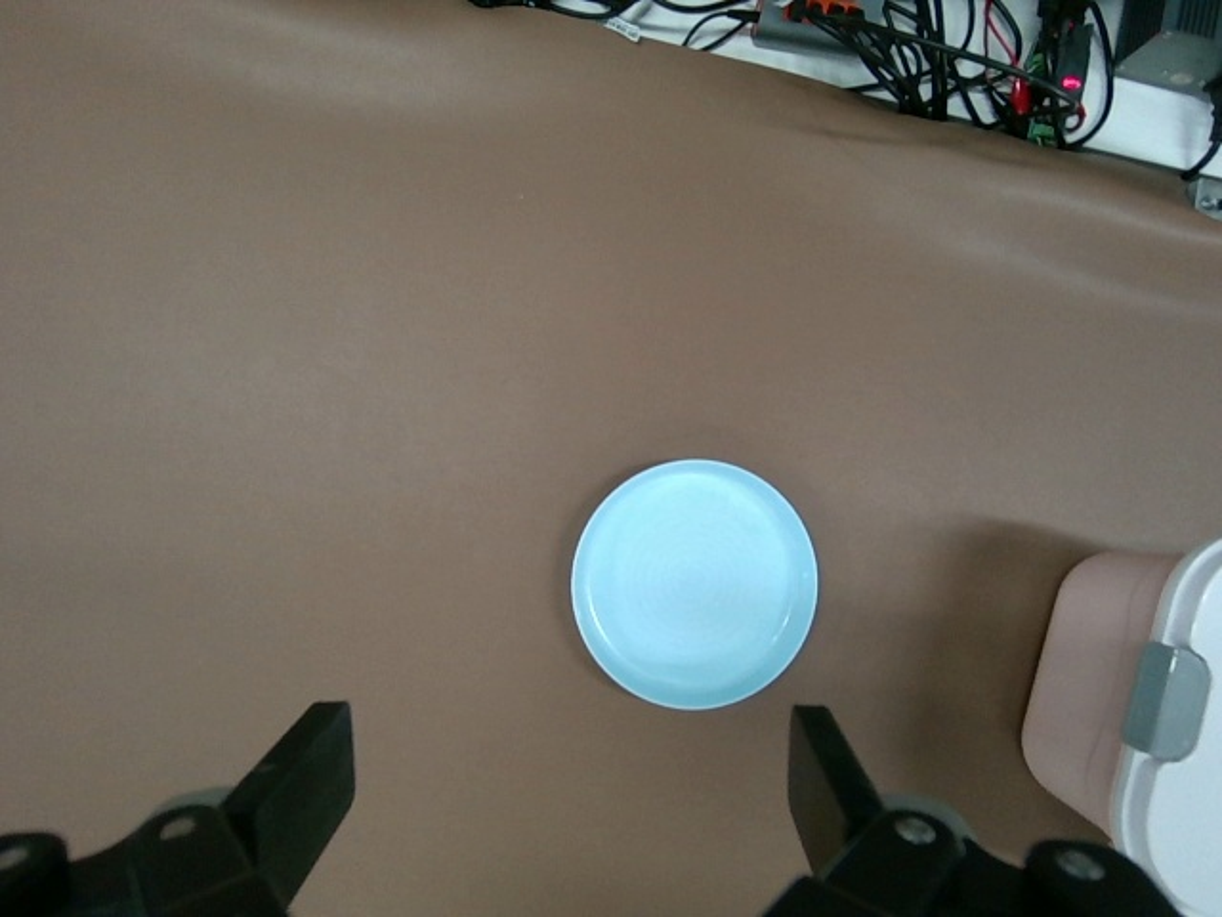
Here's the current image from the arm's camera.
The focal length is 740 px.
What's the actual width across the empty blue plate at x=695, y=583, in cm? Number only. 18.7
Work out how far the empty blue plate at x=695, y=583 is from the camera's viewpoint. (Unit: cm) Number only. 56.6
